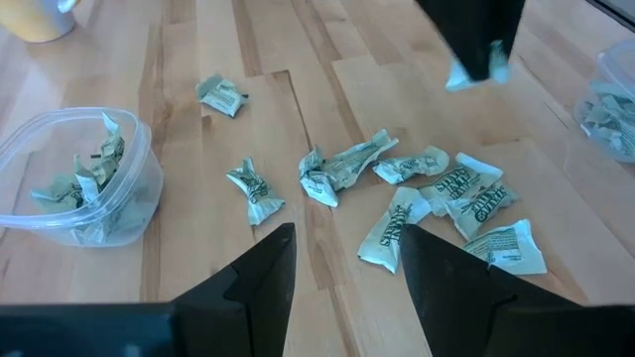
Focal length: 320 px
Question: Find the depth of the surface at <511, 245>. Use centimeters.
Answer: 19.9 centimeters

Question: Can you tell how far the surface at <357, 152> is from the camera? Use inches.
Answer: 9.8 inches

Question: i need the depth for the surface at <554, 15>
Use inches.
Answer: 14.2 inches

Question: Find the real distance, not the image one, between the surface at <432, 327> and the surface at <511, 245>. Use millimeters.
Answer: 147 millimeters

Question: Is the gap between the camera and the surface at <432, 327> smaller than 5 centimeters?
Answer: no

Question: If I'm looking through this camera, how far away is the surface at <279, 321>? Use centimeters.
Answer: 8.1 centimeters

